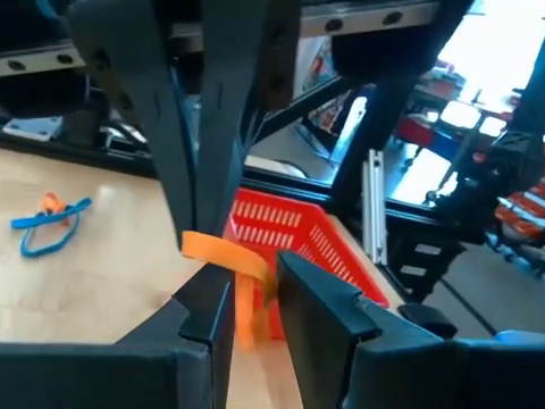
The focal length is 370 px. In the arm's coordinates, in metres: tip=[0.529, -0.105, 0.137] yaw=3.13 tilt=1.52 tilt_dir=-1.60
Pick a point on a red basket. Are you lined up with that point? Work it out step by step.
Red basket: pixel (278, 223)
Spot straight below the gripper: below the picture
Offset right in the picture ≈ 0.077 m
Offset up in the picture ≈ 0.255 m
Picture right, in the arm's axes = (cos(yaw), sin(yaw)) = (cos(3.13), sin(3.13)) = (-1.000, 0.012)
Picture up, in the arm's axes = (-sin(yaw), cos(yaw)) = (-0.012, -1.000)
Move = offset right × picture right + offset up × picture up = 0.077 × (-1.000, 0.012) + 0.255 × (-0.012, -1.000) = (-0.080, -0.254) m
Target = tip + move = (0.529, -0.105) + (-0.080, -0.254) = (0.449, -0.359) m
Length of the move = √((-0.080)² + (-0.254)²) = 0.266 m
Lined up (within 0.02 m)? 0.266 ≥ 0.02, so no
